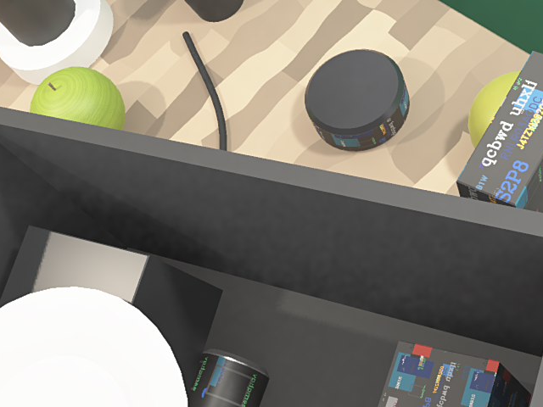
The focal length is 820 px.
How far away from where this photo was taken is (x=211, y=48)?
0.79m

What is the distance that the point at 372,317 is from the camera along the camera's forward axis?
0.61 meters

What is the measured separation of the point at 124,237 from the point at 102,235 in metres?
0.02

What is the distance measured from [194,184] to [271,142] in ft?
0.78

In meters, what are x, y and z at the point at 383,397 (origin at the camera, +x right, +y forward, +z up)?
(0.071, 0.519, -0.124)

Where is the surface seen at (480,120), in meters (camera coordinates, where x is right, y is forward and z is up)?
(0.153, 0.593, 0.061)

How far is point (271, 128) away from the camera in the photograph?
724 mm

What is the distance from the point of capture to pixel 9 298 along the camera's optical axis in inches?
21.62

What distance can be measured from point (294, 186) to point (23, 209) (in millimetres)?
249

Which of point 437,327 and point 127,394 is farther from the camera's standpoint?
point 437,327

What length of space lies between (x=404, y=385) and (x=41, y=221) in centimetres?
29.1

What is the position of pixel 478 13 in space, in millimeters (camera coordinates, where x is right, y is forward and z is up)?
(318, 1238, 292)

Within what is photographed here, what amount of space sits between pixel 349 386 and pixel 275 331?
0.07 metres

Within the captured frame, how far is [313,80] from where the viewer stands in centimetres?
68.8

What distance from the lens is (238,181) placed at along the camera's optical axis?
1.500ft

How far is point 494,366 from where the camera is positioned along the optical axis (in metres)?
0.49

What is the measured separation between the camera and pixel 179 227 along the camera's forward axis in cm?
59.2

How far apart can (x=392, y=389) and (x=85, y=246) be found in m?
0.22

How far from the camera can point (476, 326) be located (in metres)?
0.55
